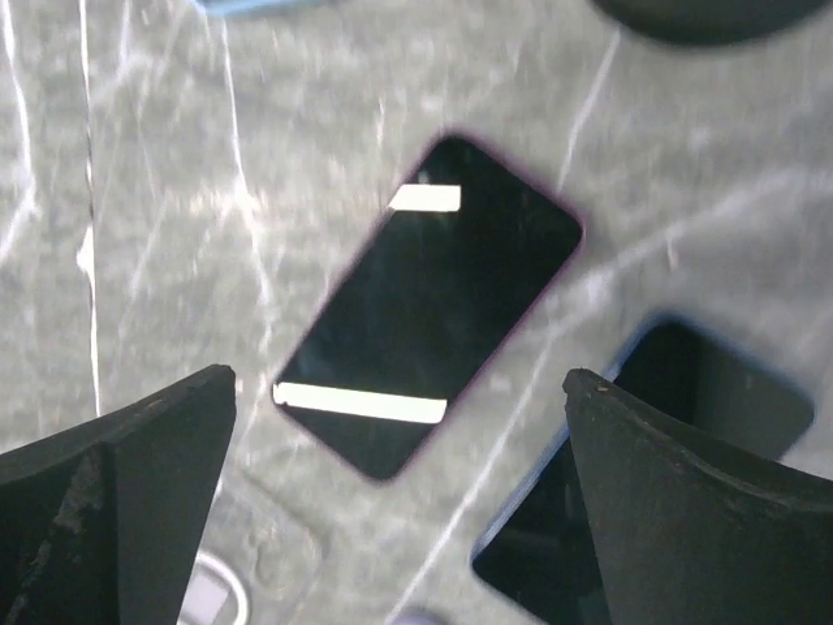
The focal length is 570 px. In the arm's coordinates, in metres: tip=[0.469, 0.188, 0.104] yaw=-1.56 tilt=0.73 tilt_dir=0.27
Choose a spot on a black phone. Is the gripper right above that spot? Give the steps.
Black phone: pixel (471, 246)
Where the gripper would land: (453, 321)
Error right in the picture ~ 0.007 m
Error up in the picture ~ 0.031 m
Picture right, in the arm's axes = (cos(yaw), sin(yaw)) = (cos(-1.56), sin(-1.56)) = (0.011, -1.000)
Picture up, in the arm's axes = (-sin(yaw), cos(yaw)) = (1.000, 0.011)
Move = error right * picture right + error up * picture up = 0.007 * (0.011, -1.000) + 0.031 * (1.000, 0.011) = (0.031, -0.007) m
Target = tip + move = (0.469, 0.188) + (0.031, -0.007) = (0.500, 0.181) m
Length of the move = sqrt(0.031**2 + (-0.007)**2) = 0.032 m
Lined up (within 0.02 m)? 0.032 >= 0.02, so no
